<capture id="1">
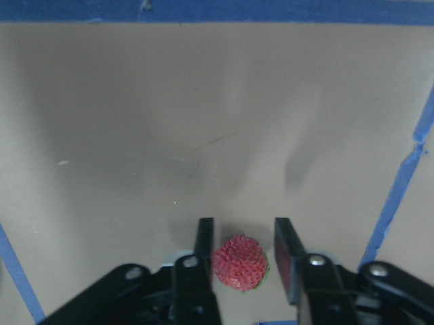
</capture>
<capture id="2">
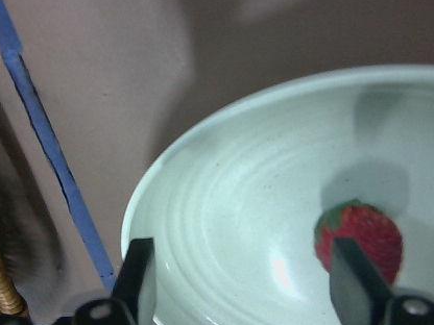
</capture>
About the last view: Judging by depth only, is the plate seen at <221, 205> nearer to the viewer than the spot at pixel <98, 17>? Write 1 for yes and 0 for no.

0

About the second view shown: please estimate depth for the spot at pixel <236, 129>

About 16.1 centimetres.

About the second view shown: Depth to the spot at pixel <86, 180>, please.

Its depth is about 21.4 centimetres.

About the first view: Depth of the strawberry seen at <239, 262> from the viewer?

17.3 centimetres.

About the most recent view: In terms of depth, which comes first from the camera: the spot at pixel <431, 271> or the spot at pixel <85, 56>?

That would be the spot at pixel <85, 56>.

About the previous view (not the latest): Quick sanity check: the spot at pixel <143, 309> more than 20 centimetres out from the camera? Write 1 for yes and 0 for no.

0

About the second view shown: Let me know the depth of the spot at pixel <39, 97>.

Roughly 18.7 centimetres.

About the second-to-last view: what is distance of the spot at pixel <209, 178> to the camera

Around 17.4 centimetres.

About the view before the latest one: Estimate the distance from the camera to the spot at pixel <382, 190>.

It's about 18.7 centimetres away.

